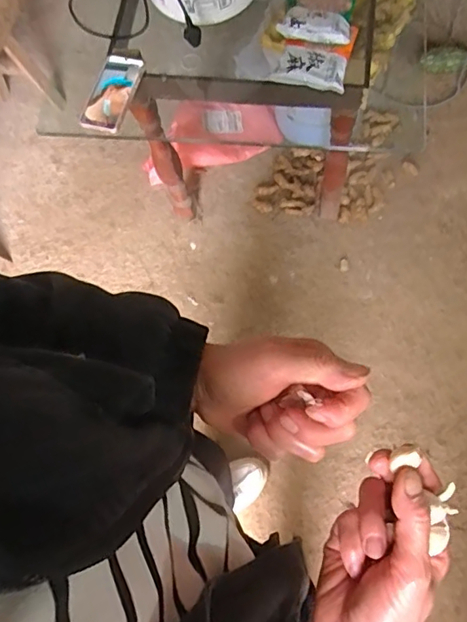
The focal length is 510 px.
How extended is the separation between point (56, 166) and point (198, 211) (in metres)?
0.454

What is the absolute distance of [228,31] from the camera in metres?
1.517

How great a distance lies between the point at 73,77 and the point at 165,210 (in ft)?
1.932

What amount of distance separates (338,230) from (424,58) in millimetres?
662

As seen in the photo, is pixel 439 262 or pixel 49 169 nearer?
pixel 439 262

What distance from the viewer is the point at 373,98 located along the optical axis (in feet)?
5.069

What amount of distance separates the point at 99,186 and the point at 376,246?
33.41 inches

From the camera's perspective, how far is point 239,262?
4.806 ft

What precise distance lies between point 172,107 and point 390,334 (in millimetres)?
886

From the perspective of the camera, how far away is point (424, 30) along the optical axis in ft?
5.262

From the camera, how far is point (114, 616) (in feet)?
0.697

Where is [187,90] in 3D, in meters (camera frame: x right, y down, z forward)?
(-0.088, -0.429, 0.990)

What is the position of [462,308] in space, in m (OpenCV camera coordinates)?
(0.621, -0.006, 1.348)

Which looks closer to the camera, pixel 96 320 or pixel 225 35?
pixel 96 320

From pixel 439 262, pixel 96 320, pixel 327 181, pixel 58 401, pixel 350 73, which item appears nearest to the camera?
pixel 58 401

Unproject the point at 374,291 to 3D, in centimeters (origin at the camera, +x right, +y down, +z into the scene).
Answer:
(38.6, -5.5, 137.3)

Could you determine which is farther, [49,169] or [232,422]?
[49,169]

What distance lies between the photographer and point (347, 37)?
0.914 m

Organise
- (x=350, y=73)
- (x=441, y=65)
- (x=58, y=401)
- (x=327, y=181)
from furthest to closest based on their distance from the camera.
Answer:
(x=441, y=65) → (x=327, y=181) → (x=350, y=73) → (x=58, y=401)

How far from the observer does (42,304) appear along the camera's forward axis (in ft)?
1.161

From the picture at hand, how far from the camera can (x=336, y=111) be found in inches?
38.88

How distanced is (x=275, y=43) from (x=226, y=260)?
0.573 meters

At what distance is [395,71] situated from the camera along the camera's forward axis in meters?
1.577
